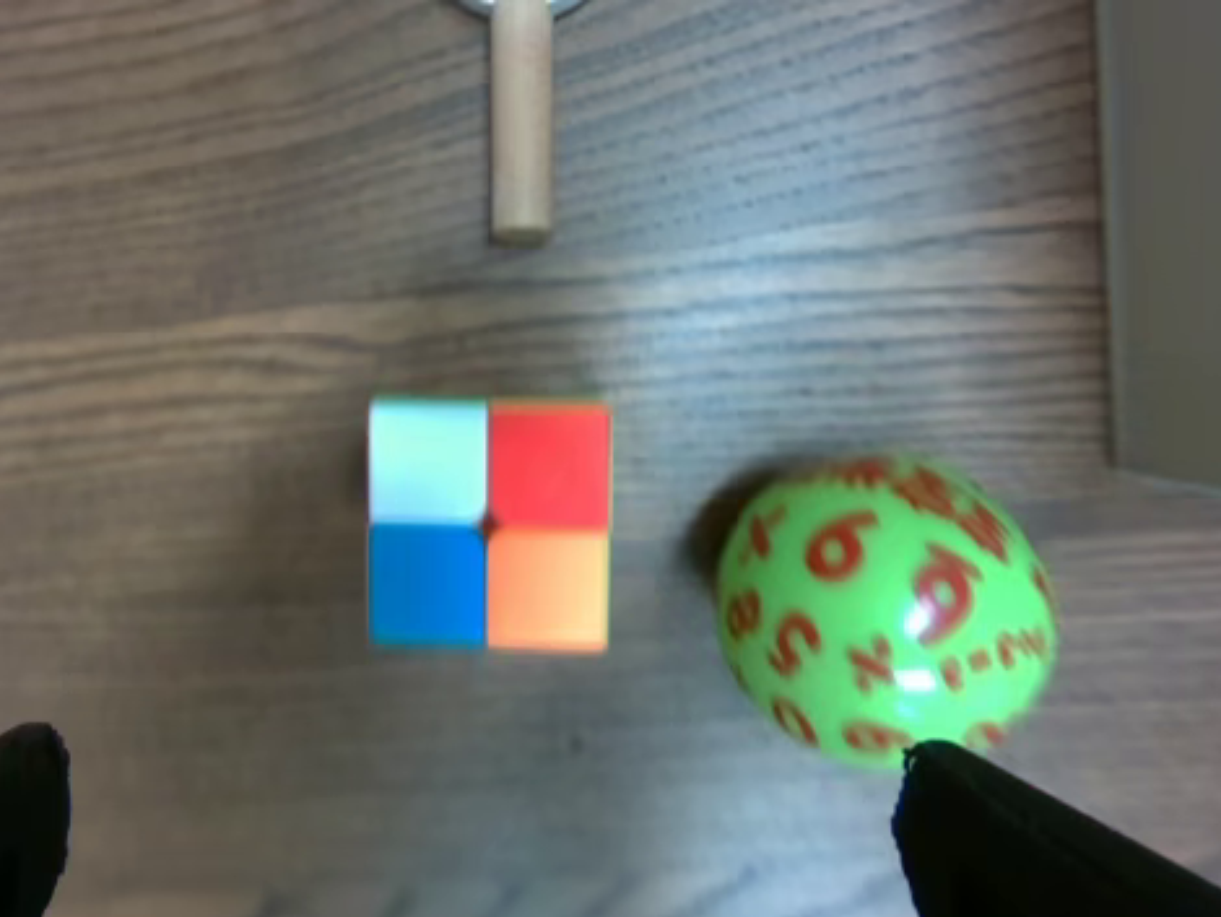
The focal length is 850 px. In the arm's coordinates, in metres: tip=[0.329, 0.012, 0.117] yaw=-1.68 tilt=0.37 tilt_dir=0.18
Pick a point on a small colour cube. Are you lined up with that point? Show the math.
Small colour cube: pixel (484, 466)
Going straight down, the gripper lands at: (528, 600)
Offset right in the picture ≈ -0.009 m
Offset up in the picture ≈ 0.027 m
Picture right, in the arm's axes = (cos(yaw), sin(yaw)) = (cos(-1.68), sin(-1.68)) = (-0.109, -0.994)
Picture up, in the arm's axes = (-sin(yaw), cos(yaw)) = (0.994, -0.109)
Move = offset right × picture right + offset up × picture up = -0.009 × (-0.109, -0.994) + 0.027 × (0.994, -0.109) = (0.028, 0.006) m
Goal = tip + move = (0.329, 0.012) + (0.028, 0.006) = (0.357, 0.018) m
Distance to move = √(0.028² + 0.006²) = 0.029 m
Lined up (within 0.02 m)? 0.029 ≥ 0.02, so no
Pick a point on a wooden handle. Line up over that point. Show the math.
Wooden handle: pixel (526, 131)
Going straight down, the gripper lands at: (528, 600)
Offset right in the picture ≈ -0.004 m
Offset up in the picture ≈ 0.102 m
Picture right, in the arm's axes = (cos(yaw), sin(yaw)) = (cos(-1.68), sin(-1.68)) = (-0.109, -0.994)
Picture up, in the arm's axes = (-sin(yaw), cos(yaw)) = (0.994, -0.109)
Move = offset right × picture right + offset up × picture up = -0.004 × (-0.109, -0.994) + 0.102 × (0.994, -0.109) = (0.102, -0.007) m
Goal = tip + move = (0.329, 0.012) + (0.102, -0.007) = (0.431, 0.005) m
Distance to move = √(0.102² + (-0.007)²) = 0.102 m
Lined up already (within 0.02 m)? 0.102 ≥ 0.02, so no
